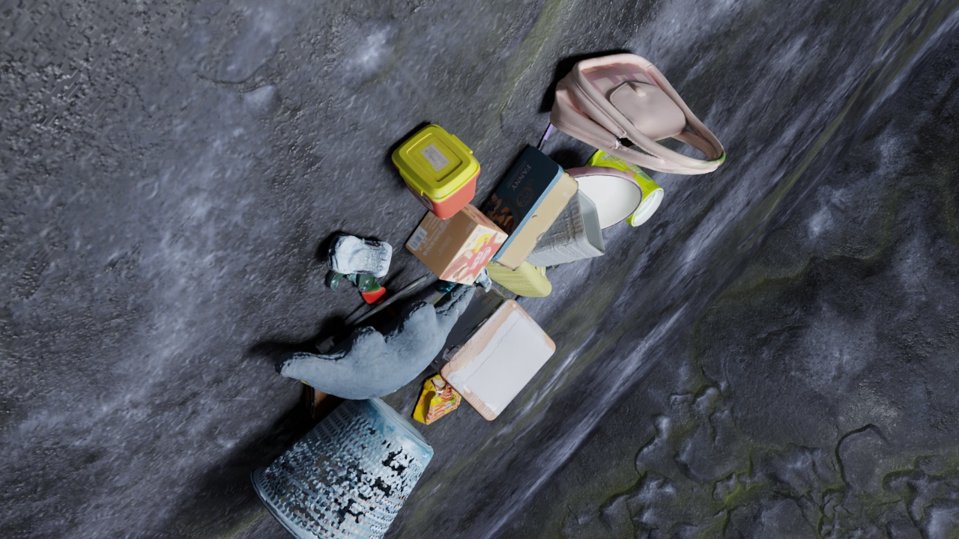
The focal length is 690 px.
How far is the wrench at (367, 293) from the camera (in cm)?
98.3
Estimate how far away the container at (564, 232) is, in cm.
106.8
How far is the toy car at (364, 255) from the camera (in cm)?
85.3
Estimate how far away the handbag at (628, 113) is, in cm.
95.6
